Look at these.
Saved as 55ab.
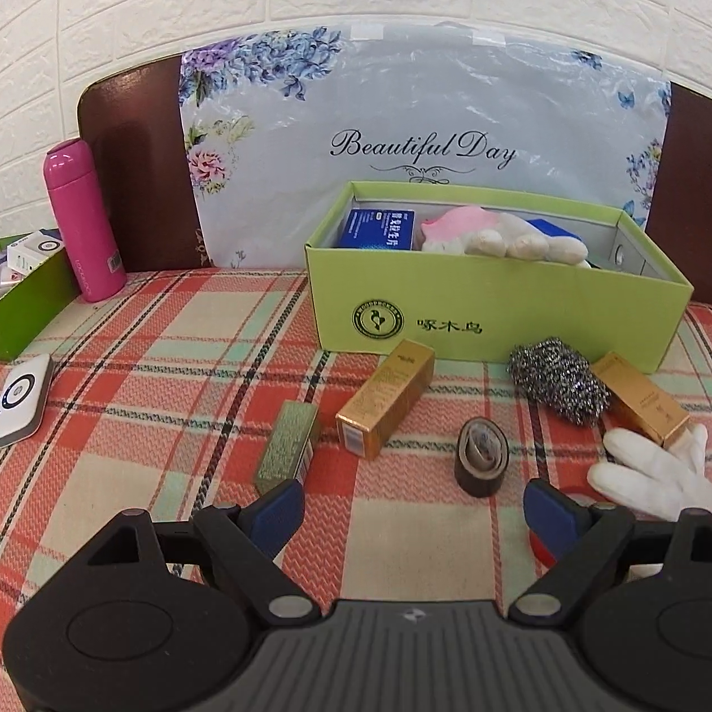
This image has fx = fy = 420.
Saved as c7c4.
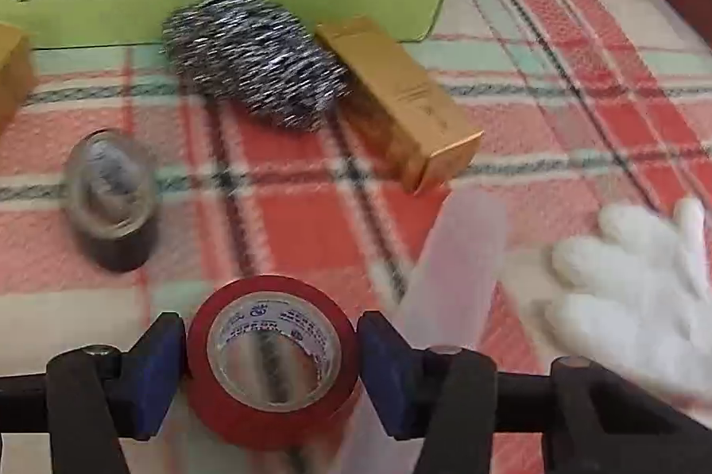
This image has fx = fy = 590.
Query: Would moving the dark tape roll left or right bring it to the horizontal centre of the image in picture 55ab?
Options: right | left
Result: left
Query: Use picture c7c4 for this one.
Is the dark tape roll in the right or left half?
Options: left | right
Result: left
